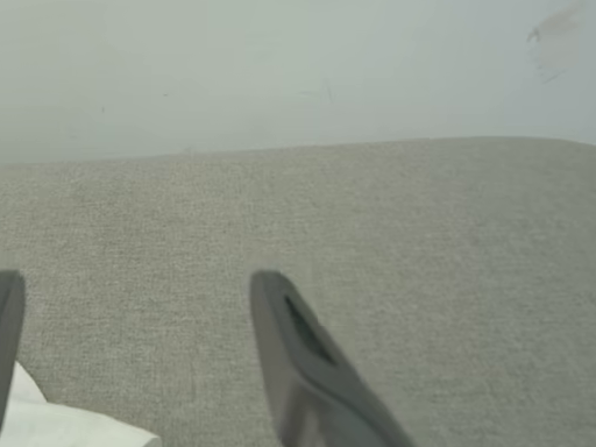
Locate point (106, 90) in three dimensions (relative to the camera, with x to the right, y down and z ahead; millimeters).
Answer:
(-195, -142, 571)

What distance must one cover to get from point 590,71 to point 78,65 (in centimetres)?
50.9

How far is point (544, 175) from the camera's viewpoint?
0.44m

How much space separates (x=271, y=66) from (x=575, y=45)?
289mm

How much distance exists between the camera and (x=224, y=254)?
329 mm

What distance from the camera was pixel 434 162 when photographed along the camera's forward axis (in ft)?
1.47

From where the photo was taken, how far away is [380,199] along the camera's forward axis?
392 millimetres

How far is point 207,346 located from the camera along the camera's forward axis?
270 millimetres

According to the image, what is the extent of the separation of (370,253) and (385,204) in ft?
0.18

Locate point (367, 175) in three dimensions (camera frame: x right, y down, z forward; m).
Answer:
(0.045, -0.033, 0.425)

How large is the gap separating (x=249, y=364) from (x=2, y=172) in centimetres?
27.7

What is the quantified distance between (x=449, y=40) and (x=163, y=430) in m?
0.50

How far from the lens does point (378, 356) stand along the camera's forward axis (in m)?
0.28

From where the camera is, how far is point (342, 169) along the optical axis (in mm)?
431

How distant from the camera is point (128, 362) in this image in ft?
0.84

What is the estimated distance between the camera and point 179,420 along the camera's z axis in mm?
236

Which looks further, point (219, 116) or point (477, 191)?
point (219, 116)

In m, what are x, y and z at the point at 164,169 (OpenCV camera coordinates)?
(-0.099, -0.042, 0.423)

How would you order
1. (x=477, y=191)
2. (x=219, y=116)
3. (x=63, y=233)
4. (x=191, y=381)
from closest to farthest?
(x=191, y=381), (x=63, y=233), (x=477, y=191), (x=219, y=116)

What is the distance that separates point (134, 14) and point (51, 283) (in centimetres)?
33.9

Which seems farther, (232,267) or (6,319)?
(232,267)

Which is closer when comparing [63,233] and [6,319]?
[6,319]

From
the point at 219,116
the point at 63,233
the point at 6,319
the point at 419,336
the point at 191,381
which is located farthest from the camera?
the point at 219,116
